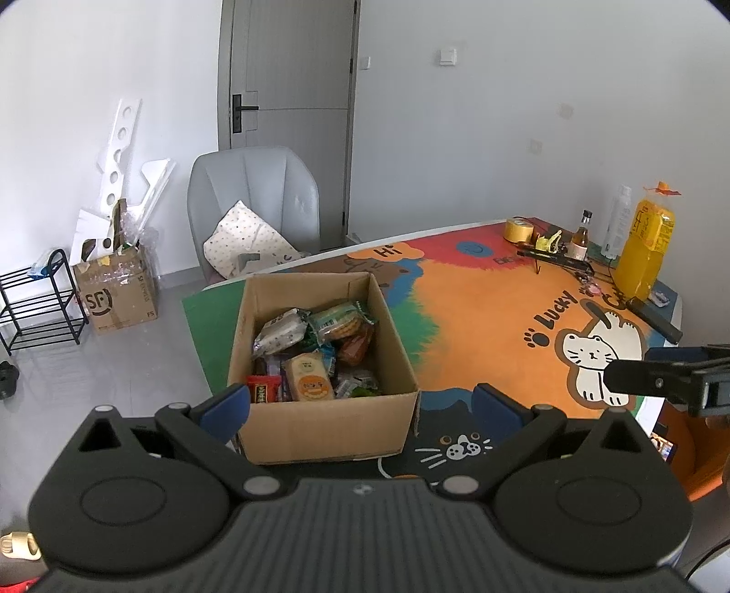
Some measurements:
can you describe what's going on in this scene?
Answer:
an open cardboard box full of packaged items sits on a table with a colourful cartoon cover, with robot gripper parts in the foreground. there are bottles and other bits at the far end of the table, and a grey chair with a patterned cushion behind it. a grey door, a small black rack and another cardboard box are in the background.
Looking at this photo, what's the depth of the colourful cartoon mat near x=493, y=310? A rough figure will do. Answer in a sentence.
Answer:
The z-distance from the camera to the colourful cartoon mat near x=493, y=310 is 548 mm.
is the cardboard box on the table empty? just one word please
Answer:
no
Figure out whether the grey chair near x=253, y=205 or the point near x=263, y=388 is nearer the camera. Answer in a sentence.
Answer:
Of the point near x=263, y=388 and the grey chair near x=253, y=205, nearest the camera position is the point near x=263, y=388.
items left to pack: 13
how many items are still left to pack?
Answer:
there are 13 items left to pack.
What is the depth value of the small brown bottle near x=581, y=235? A rough figure will do. Answer in a sentence.
Answer:
The picture puts the small brown bottle near x=581, y=235 at a depth of 732 mm.
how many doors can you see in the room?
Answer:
there's one door.
